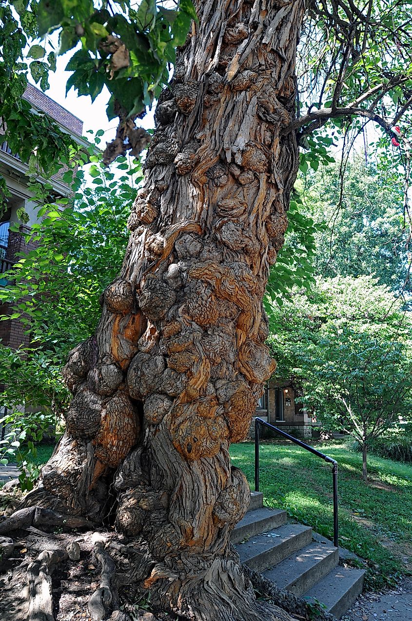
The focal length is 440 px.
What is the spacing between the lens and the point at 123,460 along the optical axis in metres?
3.20

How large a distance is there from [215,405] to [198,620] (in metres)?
1.27

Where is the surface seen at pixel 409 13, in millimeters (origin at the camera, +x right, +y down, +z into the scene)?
(3524, -5142, 7664)

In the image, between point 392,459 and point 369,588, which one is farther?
point 392,459

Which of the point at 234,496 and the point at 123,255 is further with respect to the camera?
the point at 123,255

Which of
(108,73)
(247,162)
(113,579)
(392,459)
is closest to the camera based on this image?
(108,73)

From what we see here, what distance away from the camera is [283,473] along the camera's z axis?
9.16m

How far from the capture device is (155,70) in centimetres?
158

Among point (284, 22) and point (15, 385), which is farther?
point (15, 385)

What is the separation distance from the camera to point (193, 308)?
310 cm

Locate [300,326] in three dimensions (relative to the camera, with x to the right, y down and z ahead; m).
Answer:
(3.18, 0.55, 14.87)

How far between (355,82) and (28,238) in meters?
5.21

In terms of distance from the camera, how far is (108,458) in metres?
3.20

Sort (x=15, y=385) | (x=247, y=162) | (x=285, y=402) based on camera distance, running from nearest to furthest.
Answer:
(x=247, y=162)
(x=15, y=385)
(x=285, y=402)

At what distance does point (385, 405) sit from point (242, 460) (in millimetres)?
3350

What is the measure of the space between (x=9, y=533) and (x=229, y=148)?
3.15 m

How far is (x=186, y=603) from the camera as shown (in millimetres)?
2711

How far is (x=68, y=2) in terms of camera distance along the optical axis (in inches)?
49.6

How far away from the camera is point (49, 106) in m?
14.2

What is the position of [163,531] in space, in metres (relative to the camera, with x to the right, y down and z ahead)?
(-0.27, 1.43, 2.87)

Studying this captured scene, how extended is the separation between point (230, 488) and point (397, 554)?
14.0 feet

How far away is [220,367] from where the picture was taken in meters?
3.16

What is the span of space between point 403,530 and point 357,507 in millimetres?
884
